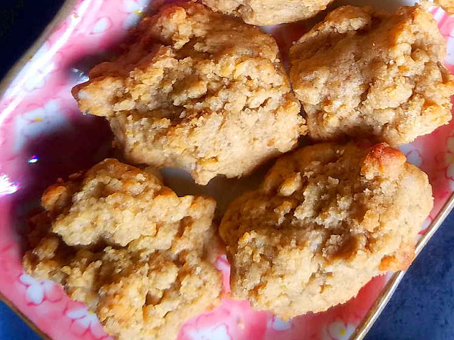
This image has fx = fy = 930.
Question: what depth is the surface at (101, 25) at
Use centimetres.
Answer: 23.7

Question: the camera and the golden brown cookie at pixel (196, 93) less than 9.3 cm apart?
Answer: No.

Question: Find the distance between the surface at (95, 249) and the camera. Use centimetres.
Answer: 22.9

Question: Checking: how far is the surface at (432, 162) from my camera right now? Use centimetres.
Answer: 25.5

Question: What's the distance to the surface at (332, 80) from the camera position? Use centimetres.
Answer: 23.3

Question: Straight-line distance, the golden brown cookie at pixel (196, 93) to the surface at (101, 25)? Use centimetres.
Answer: 3.3

